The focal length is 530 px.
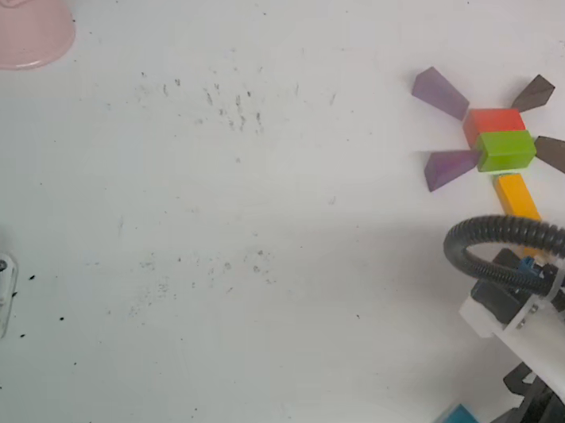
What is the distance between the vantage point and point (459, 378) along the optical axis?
1.416 ft

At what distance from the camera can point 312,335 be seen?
0.451 m

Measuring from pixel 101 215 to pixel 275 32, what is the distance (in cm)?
25.7

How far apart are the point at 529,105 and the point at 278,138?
11.48 inches

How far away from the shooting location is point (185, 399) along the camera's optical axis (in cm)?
42.6

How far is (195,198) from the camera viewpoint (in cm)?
51.2

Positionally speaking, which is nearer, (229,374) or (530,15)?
(229,374)

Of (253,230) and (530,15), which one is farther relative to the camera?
(530,15)

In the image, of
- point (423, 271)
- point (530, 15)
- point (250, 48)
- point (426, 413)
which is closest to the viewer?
point (426, 413)

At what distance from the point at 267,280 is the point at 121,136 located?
177mm

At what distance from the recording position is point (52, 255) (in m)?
0.480

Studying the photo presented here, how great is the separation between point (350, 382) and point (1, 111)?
0.355m

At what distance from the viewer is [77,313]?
18.04 inches

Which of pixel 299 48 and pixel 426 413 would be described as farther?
pixel 299 48

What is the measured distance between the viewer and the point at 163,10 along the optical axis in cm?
62.1

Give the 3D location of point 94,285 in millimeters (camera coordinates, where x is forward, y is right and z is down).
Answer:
(469, -130, 53)

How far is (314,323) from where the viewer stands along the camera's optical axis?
0.455 metres

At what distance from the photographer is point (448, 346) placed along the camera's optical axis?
0.446 metres

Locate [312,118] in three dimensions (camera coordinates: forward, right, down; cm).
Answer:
(56.4, 3.4, -8.7)

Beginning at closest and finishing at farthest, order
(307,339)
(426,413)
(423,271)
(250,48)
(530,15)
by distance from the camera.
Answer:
(426,413) → (307,339) → (423,271) → (250,48) → (530,15)

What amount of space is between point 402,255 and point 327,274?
2.80 inches

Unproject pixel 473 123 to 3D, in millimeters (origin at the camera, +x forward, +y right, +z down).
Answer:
(546, 199, -90)

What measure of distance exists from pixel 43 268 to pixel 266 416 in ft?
0.635
